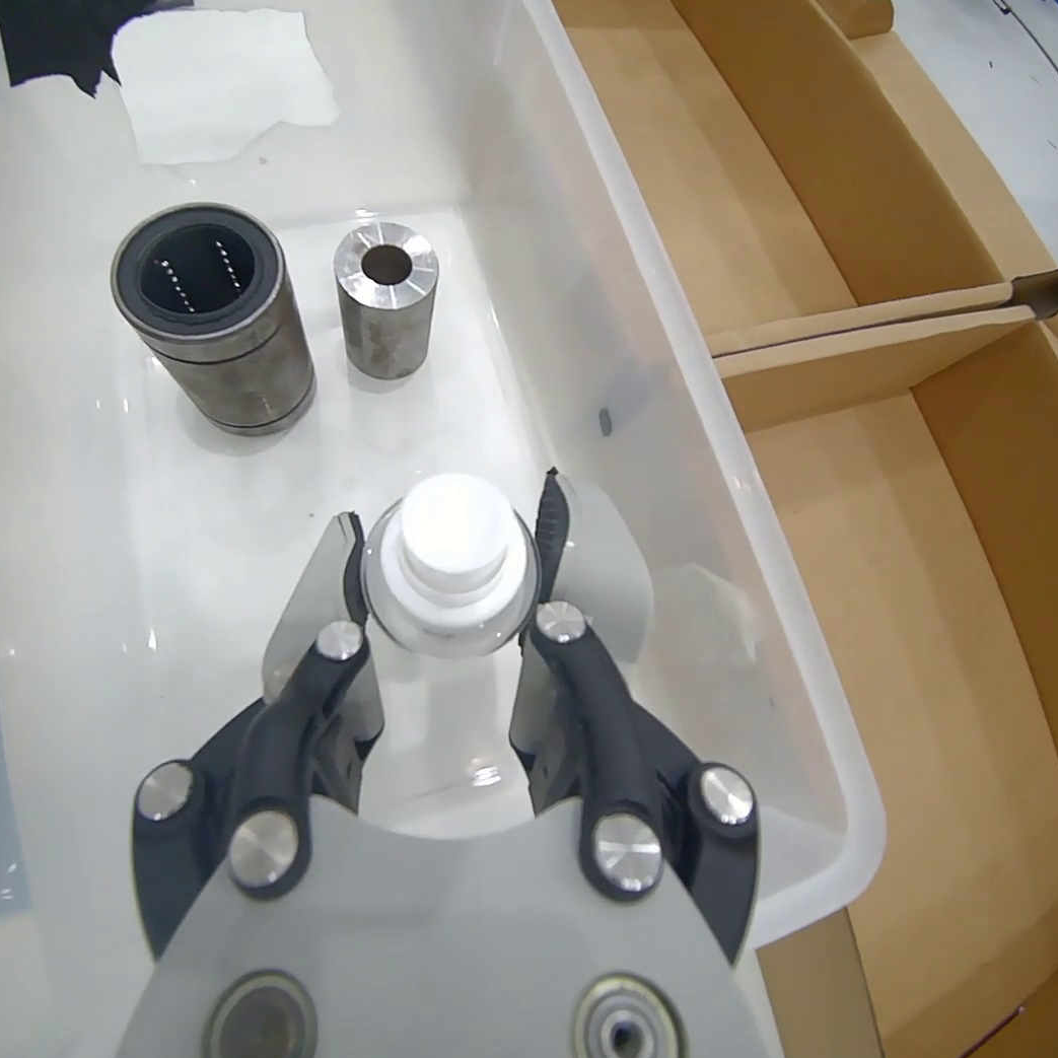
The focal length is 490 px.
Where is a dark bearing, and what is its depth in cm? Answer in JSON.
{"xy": [213, 320], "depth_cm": 14.3}
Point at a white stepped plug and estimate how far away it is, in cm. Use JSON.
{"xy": [450, 564], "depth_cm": 9.0}
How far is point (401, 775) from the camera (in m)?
0.186
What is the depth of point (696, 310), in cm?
25.0
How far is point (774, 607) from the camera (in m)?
0.113
